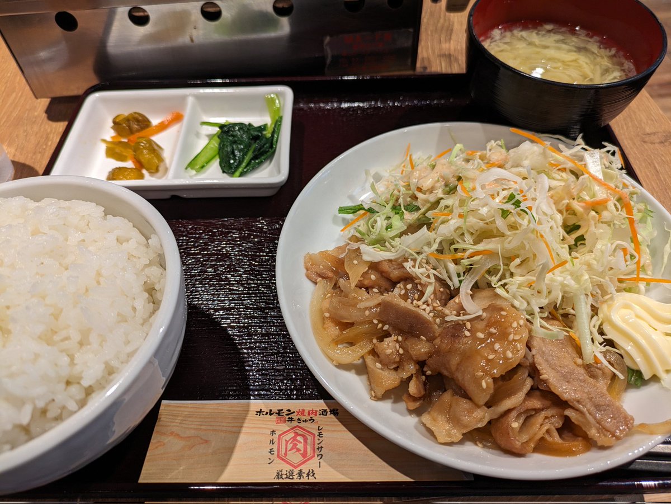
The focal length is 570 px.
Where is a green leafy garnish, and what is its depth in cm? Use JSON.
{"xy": [241, 143], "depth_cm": 36.8}
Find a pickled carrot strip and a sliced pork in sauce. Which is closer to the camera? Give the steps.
Pickled carrot strip: pixel (154, 128), depth ≈ 39.1 cm
Sliced pork in sauce: pixel (467, 361), depth ≈ 24.1 cm
Comparison: 24.1 < 39.1
Closer: sliced pork in sauce
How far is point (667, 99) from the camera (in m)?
0.423
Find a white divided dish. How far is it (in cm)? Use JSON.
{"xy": [178, 140], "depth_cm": 36.7}
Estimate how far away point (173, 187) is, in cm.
32.9
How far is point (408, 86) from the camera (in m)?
0.389
